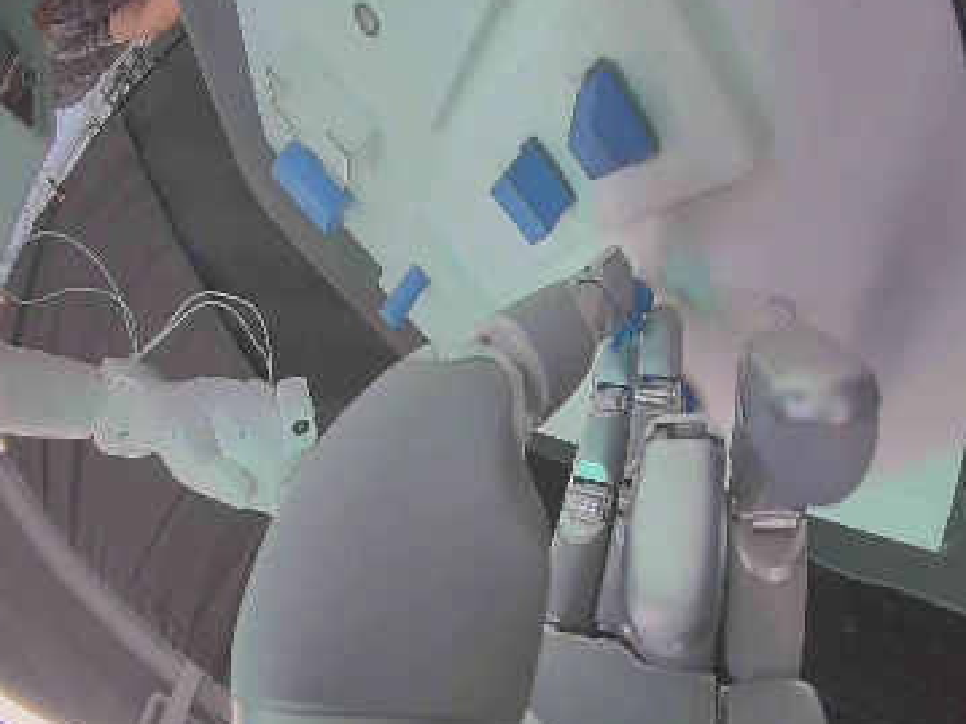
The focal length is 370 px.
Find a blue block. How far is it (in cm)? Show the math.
Pixel: (609, 127)
Edges: (582, 90), (628, 166)
Size in pixels = sqrt((628 - 582)^2 + (166 - 90)^2) = 89 px
True size ≈ 1.9 cm
Distance = focal length * true size / size in pixels = 370 * 1.9 / 89 = 7.9 cm
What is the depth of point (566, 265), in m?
0.151
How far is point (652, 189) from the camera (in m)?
0.095
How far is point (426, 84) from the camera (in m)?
0.119
